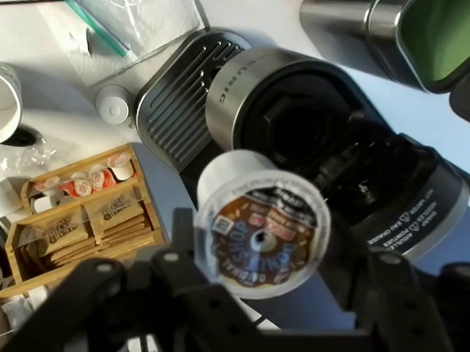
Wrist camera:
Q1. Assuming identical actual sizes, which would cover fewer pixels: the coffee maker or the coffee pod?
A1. The coffee maker.

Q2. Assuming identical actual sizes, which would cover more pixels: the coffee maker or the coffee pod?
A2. The coffee pod.

